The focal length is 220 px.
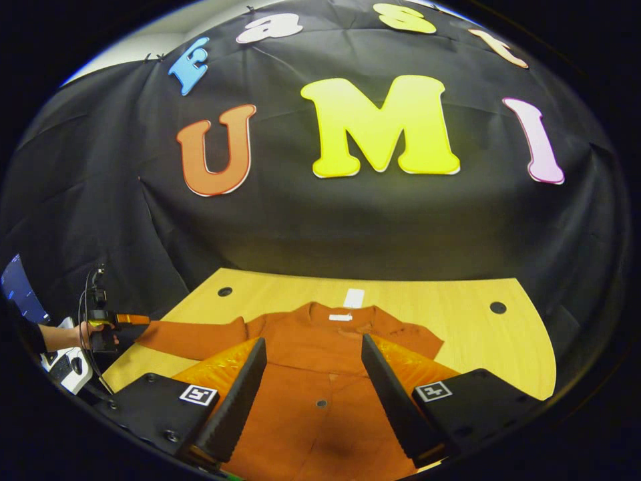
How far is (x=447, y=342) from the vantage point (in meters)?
0.381

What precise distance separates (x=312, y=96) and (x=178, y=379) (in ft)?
2.078

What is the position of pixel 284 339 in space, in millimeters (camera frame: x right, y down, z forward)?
(-83, 260, 447)

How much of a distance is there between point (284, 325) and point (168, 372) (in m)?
0.357

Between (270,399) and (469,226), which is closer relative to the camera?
(270,399)

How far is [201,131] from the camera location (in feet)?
1.687

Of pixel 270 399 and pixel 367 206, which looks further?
pixel 367 206

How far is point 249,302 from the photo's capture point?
24.02 inches

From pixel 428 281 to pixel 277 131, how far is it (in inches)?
26.61

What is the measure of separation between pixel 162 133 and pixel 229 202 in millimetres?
393

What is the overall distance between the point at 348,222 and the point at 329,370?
41.0cm

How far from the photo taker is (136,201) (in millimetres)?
549

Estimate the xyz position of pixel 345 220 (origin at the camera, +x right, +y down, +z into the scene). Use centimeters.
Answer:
(6.7, -6.0, 56.7)

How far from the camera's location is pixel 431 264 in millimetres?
574

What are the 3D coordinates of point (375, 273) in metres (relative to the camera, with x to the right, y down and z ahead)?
(0.170, 0.114, 0.638)

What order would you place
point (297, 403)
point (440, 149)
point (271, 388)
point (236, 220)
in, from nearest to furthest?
point (297, 403)
point (271, 388)
point (440, 149)
point (236, 220)

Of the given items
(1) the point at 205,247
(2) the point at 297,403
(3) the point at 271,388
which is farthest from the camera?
(1) the point at 205,247

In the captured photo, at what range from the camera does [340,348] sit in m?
0.410

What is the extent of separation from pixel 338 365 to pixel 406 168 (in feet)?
1.693

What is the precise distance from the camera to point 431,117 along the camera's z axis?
384mm

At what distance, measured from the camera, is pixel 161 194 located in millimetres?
594

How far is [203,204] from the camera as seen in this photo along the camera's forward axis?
2.046 ft

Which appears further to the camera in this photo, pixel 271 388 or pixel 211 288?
pixel 211 288
